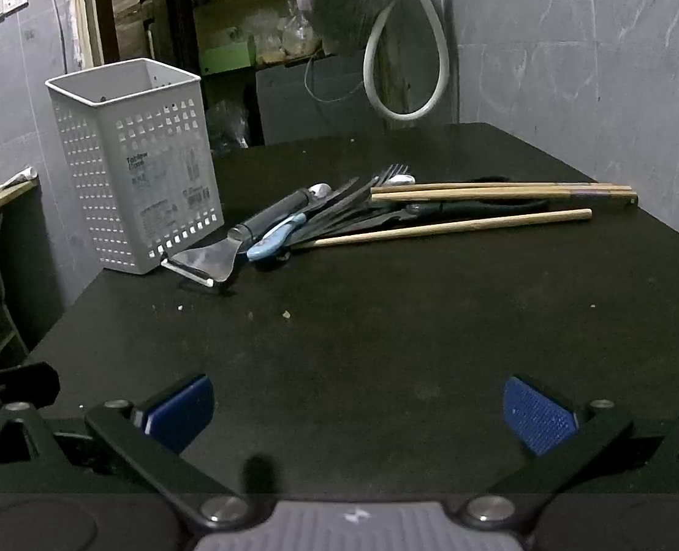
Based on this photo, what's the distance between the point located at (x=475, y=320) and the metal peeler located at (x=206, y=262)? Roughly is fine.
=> 19 cm.
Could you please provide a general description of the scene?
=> A dark tabletop holds a pile of kitchen utensils and wooden sticks, with a pale perforated container standing to the left. Grey walls and a cluttered storage area are visible behind the table. The jaws of a gripper, fitted with blue pads, extend into the foreground.
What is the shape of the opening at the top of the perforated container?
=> Roughly rectangular
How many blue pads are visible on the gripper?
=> Two blue pads
